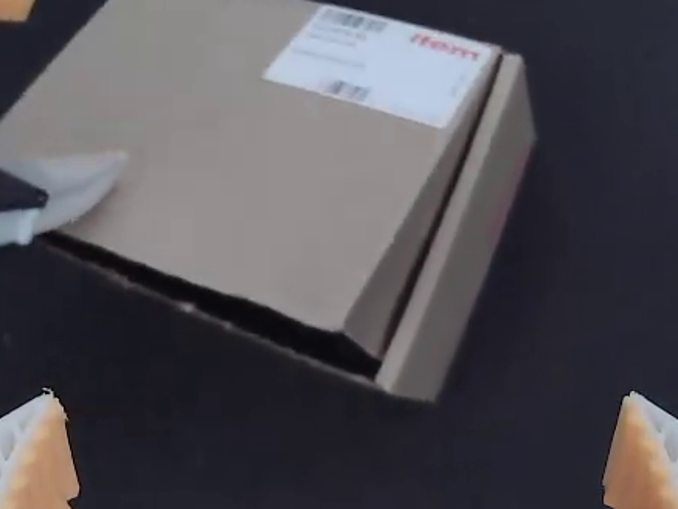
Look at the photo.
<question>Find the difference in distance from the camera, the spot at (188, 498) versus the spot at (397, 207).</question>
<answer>11.0 centimetres</answer>
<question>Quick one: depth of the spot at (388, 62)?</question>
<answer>29.7 centimetres</answer>
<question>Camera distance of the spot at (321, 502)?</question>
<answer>36.4 centimetres</answer>
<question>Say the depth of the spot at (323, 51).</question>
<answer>30.5 centimetres</answer>
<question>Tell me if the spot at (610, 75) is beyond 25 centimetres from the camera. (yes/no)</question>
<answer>yes</answer>
